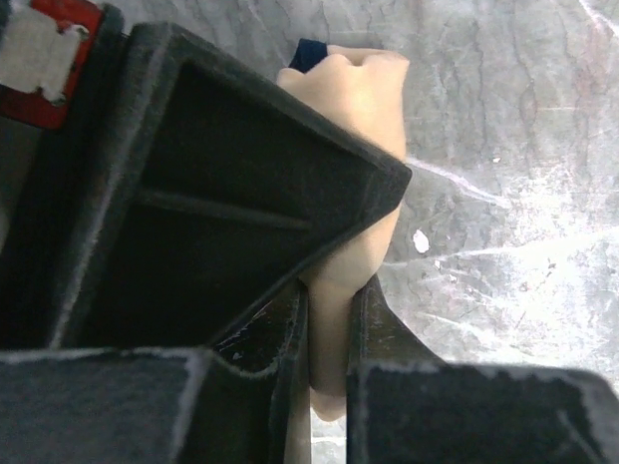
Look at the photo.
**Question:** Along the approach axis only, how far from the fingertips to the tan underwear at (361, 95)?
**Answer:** 1.5 cm

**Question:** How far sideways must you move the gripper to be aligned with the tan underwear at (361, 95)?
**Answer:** right: 0.7 cm

